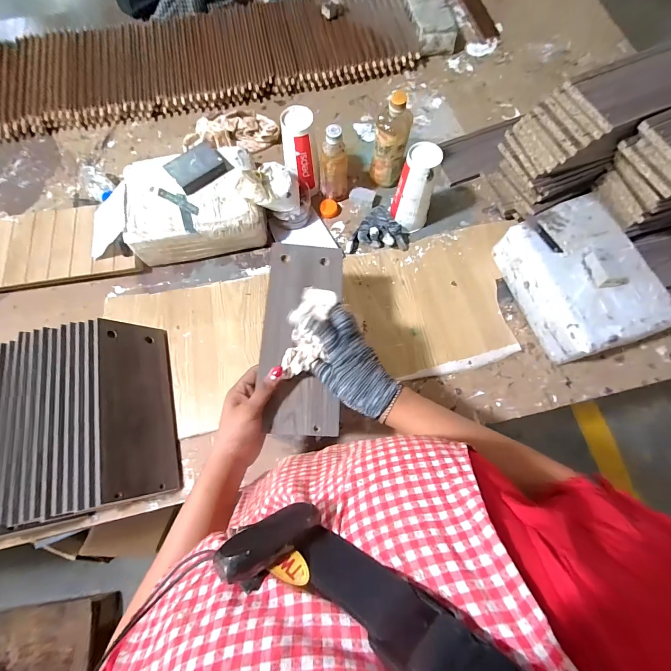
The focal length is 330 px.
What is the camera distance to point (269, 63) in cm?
85.0

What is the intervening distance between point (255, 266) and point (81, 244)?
0.373 m

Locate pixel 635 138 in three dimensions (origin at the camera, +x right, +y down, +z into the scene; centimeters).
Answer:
(48.6, -31.9, 53.3)

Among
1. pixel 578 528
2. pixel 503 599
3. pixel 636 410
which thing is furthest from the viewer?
pixel 636 410

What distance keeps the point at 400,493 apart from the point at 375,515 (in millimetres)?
22

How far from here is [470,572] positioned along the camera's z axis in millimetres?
173

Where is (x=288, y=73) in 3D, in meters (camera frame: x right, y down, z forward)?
(-0.122, -0.672, 0.846)

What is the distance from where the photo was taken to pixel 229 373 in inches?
24.84

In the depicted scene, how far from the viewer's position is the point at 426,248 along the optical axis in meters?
0.727

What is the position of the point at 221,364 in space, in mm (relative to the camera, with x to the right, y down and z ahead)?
(-219, 57, 635)

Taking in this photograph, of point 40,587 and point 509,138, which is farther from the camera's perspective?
point 40,587

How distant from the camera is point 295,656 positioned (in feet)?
0.500

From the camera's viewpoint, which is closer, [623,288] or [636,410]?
[623,288]

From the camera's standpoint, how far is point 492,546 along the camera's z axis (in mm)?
177

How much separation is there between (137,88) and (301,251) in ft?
2.355

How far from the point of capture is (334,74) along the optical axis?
0.860 m

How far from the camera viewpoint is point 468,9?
0.972 metres

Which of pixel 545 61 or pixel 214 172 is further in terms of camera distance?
pixel 545 61

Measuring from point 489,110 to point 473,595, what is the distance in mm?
1059

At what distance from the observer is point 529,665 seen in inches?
5.55

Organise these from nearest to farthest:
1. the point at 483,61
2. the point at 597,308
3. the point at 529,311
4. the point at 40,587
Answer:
the point at 597,308
the point at 529,311
the point at 483,61
the point at 40,587

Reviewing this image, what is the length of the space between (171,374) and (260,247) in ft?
1.051

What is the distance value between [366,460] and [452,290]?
524mm
